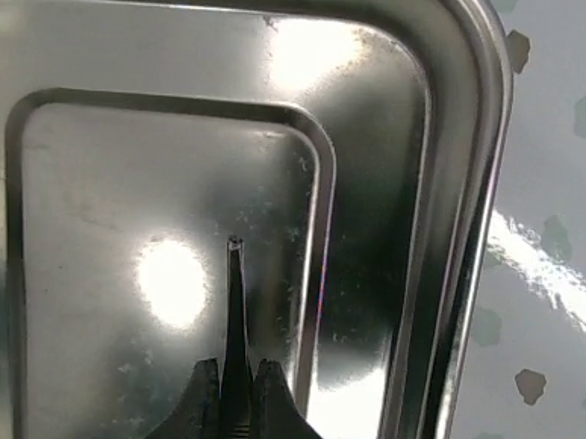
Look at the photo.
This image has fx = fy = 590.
How far is the point at [415, 392] to the point at [426, 250]? (in cm)
4.2 cm
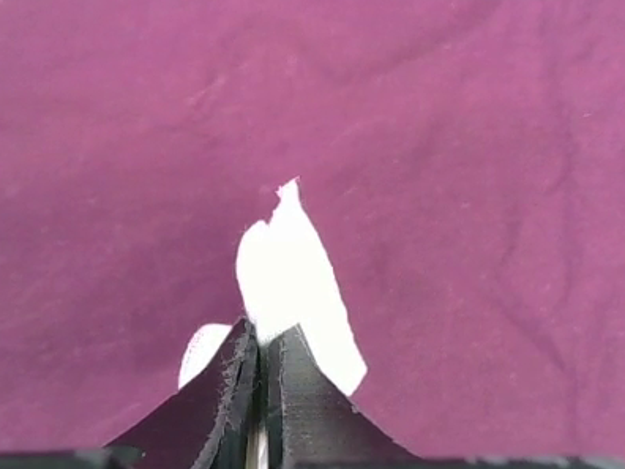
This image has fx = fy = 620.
How far is the point at [371, 169] to the point at [150, 376]? (in cm)
10.4 cm
